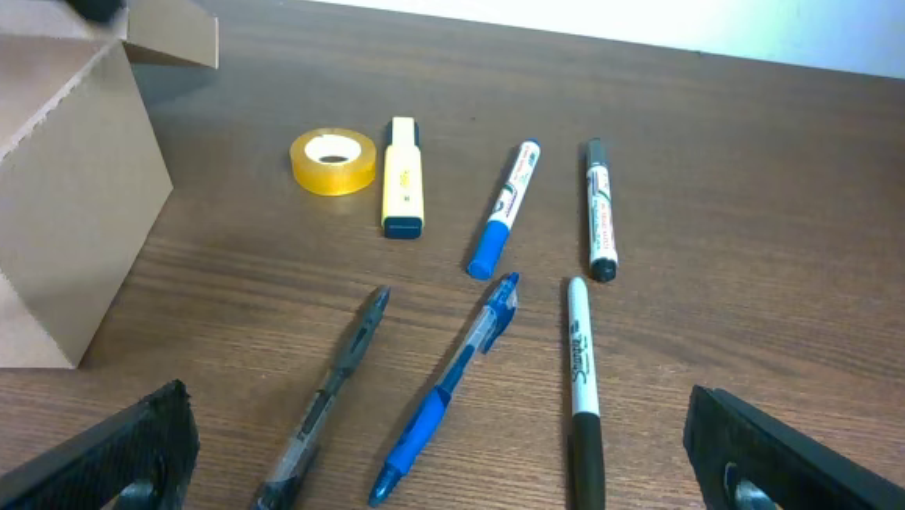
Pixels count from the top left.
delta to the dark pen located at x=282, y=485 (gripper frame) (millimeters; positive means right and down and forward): -65, 106, 67
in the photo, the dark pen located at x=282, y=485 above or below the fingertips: below
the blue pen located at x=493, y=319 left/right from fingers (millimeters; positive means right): 24
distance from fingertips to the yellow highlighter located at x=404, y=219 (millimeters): 219
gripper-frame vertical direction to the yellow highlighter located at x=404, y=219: down
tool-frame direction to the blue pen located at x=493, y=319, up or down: down
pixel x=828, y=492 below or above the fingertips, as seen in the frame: below
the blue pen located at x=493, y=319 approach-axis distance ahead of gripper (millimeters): 153
